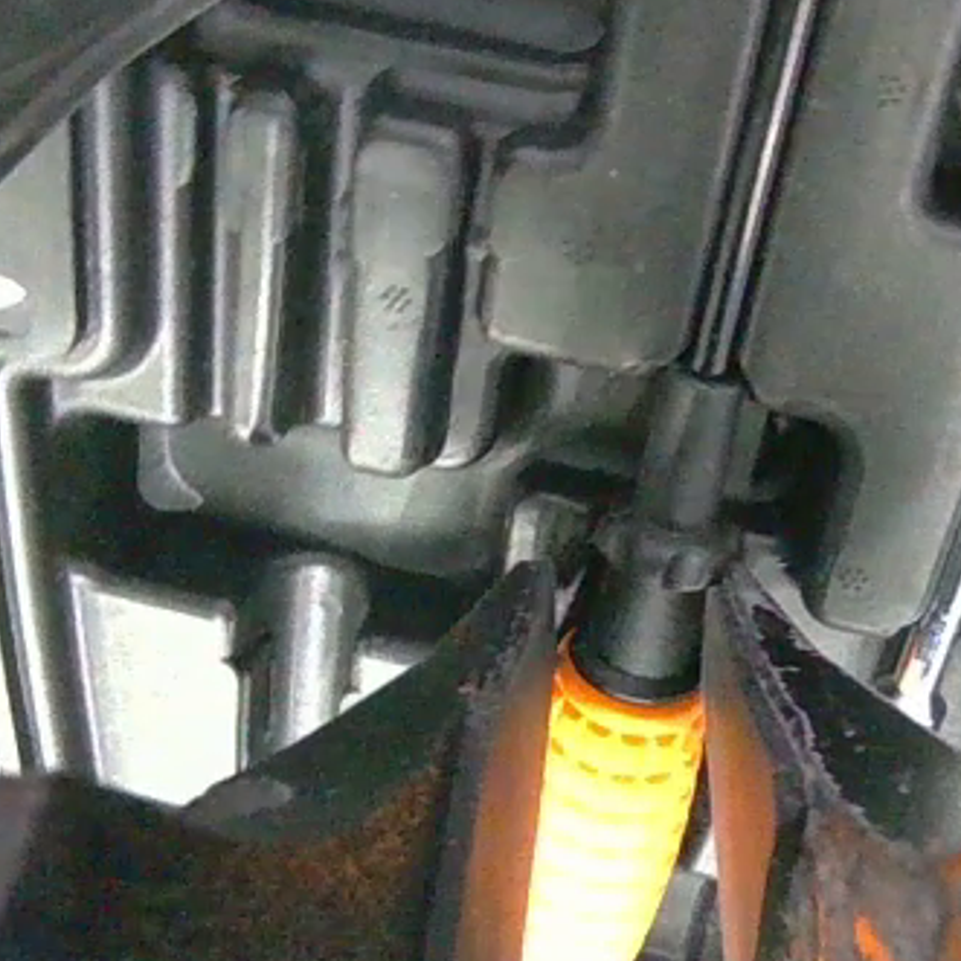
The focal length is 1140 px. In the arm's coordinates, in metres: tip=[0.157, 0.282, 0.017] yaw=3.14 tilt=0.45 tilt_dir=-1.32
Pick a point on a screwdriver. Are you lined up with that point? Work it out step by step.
Screwdriver: at (608, 857)
Going straight down, the gripper lands at: (626, 590)
Gap right in the image ≈ -0.001 m
Gap up in the image ≈ -0.029 m
Image right, in the arm's axes = (cos(yaw), sin(yaw)) = (cos(3.14), sin(3.14)) = (-1.000, 0.002)
Image up, in the arm's axes = (-sin(yaw), cos(yaw)) = (-0.002, -1.000)
Move = gap right × image right + gap up × image up = -0.001 × (-1.000, 0.002) + (-0.029) × (-0.002, -1.000) = (0.001, 0.029) m
Goal = tip + move = (0.157, 0.282) + (0.001, 0.029) = (0.158, 0.311) m
Distance to move = √(0.001² + 0.029²) = 0.029 m
Lined up (within 0.02 m)? 0.029 ≥ 0.02, so no
